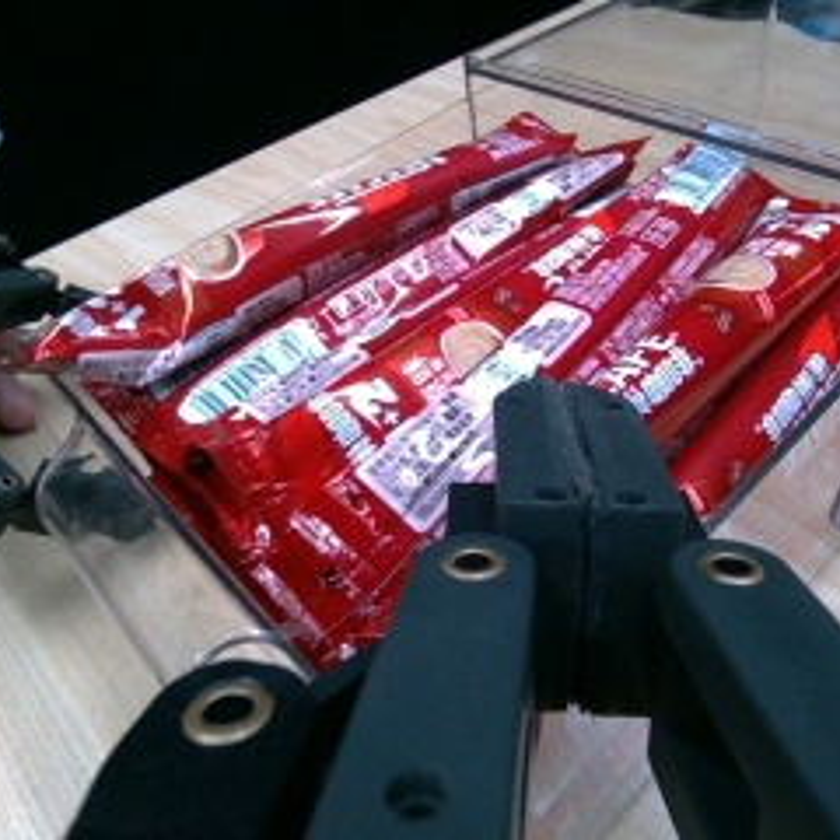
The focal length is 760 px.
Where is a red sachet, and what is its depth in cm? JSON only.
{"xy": [211, 292], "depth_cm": 16.0}
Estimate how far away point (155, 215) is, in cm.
40.9
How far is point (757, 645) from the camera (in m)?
0.061
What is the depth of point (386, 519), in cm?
11.8
